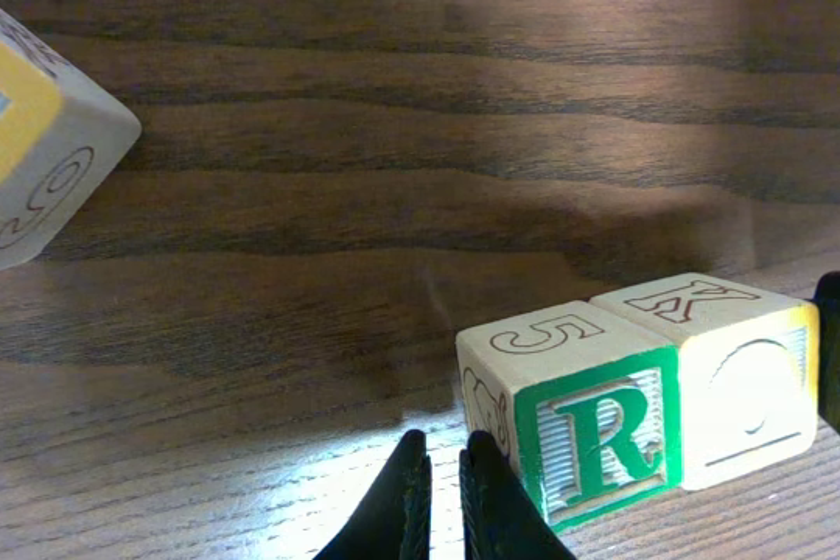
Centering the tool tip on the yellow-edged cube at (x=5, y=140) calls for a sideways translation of five centimetres to the left.
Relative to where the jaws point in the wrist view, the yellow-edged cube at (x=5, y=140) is six centimetres up.
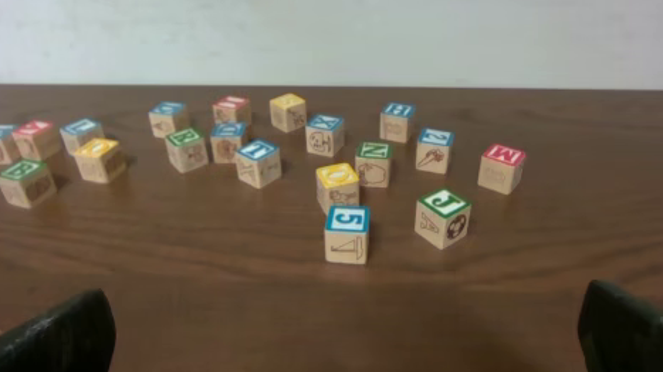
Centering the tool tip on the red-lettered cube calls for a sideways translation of fourteen centimetres to the right.
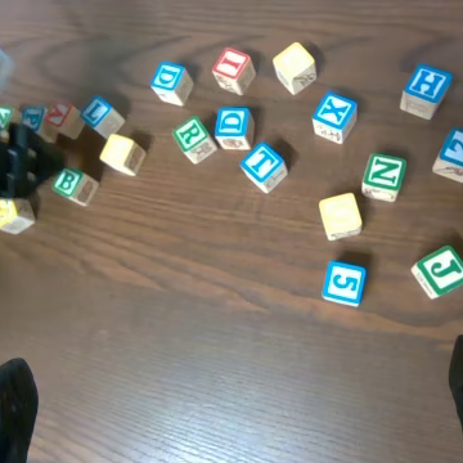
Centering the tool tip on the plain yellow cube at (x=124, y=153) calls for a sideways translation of eleven centimetres to the left.
